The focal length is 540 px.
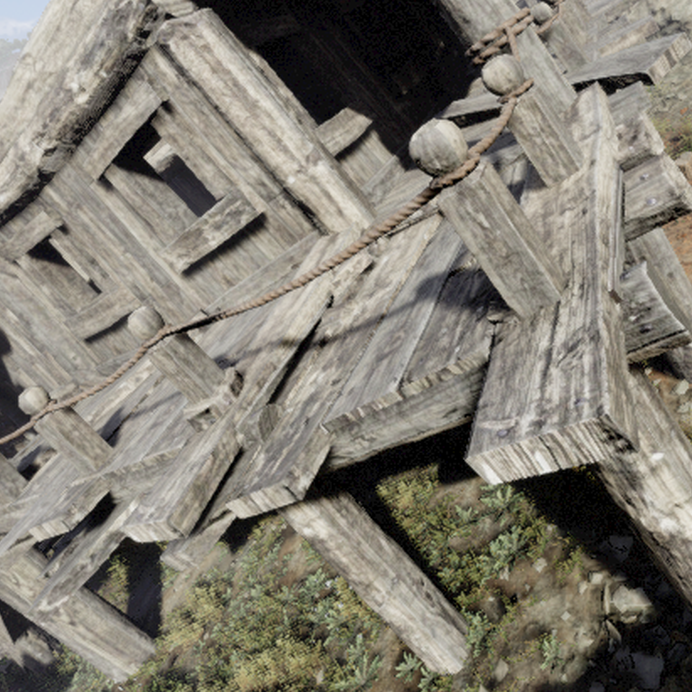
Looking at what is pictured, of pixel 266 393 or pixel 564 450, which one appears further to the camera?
pixel 266 393

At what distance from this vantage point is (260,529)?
7.67 m

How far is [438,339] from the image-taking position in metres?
2.53

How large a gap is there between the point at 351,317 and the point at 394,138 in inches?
137

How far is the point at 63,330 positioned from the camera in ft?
24.9

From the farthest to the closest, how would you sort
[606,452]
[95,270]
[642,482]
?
[95,270] > [642,482] > [606,452]

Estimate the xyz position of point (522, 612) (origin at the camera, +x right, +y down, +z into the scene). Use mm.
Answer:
(1336, 1969, 4060)

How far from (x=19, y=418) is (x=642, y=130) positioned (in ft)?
31.6

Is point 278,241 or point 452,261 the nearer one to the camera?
point 452,261

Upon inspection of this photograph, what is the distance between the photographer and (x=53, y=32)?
4888 millimetres

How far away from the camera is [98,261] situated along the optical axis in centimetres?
660

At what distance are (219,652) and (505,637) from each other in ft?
12.0

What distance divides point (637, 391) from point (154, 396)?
409 cm

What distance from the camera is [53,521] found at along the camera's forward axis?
3999 millimetres

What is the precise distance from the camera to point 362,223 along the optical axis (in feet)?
15.6

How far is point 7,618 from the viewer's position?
7977 mm

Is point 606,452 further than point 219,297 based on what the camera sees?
No

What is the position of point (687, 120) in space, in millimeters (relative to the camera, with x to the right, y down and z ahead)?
(4939, -3262, 7090)

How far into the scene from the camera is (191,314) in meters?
6.33

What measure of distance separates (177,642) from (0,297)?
4894 millimetres

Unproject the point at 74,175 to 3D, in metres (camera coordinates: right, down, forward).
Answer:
(-2.81, -1.81, 5.86)

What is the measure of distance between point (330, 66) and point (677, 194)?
4.86m

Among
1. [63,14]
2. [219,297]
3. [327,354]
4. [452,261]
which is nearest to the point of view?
[452,261]
